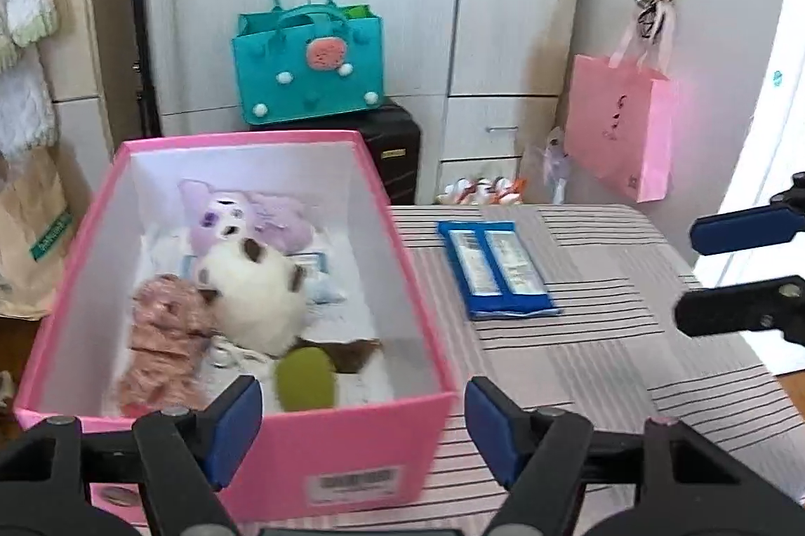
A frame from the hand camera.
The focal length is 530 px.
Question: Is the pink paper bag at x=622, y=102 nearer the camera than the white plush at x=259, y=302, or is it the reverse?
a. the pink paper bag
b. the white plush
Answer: b

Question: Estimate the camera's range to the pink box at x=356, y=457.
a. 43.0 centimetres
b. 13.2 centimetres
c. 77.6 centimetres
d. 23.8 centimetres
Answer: d

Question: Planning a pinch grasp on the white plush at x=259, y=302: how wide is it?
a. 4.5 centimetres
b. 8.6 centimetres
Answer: b

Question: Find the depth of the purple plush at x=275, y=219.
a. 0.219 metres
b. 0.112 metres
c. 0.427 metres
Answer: c

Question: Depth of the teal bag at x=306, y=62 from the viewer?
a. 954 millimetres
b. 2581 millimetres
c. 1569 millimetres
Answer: a

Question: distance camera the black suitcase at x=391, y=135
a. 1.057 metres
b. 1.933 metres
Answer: a

